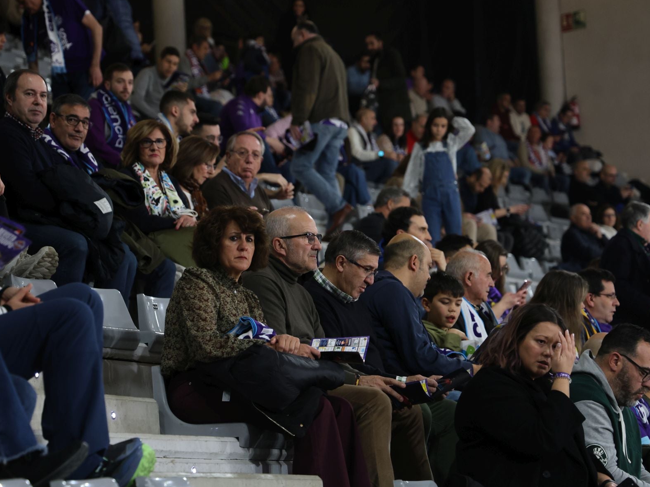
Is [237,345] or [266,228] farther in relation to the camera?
[266,228]

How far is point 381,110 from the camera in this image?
64.9 ft

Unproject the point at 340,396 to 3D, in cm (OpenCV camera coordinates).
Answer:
(5, 48, 631)

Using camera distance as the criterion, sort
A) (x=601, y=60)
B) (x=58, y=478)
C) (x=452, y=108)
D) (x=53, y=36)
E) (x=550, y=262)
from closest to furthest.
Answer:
(x=58, y=478) → (x=53, y=36) → (x=550, y=262) → (x=452, y=108) → (x=601, y=60)

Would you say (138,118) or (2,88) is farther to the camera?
(138,118)

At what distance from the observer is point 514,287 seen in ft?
49.6

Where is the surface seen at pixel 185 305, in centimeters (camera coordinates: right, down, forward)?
(-41, 18, 592)

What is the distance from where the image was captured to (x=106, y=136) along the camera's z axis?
34.0ft

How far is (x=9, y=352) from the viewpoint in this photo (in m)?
4.43

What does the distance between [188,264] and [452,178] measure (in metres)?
5.52

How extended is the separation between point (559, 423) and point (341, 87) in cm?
845

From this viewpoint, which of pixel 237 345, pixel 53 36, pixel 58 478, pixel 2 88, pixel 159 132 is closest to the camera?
pixel 58 478

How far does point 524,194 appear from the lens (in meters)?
21.8

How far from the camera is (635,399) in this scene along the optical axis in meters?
7.33

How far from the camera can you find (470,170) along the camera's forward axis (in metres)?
17.3

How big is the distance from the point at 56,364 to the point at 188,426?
169 centimetres

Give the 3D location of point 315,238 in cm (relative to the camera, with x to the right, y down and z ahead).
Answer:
(-3, -2, 704)

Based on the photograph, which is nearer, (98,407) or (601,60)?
(98,407)

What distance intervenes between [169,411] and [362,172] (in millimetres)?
9594

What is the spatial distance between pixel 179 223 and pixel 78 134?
2.40 feet

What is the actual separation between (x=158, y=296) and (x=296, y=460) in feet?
8.10

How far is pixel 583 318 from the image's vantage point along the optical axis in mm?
9467

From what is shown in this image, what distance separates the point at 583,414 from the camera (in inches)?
257
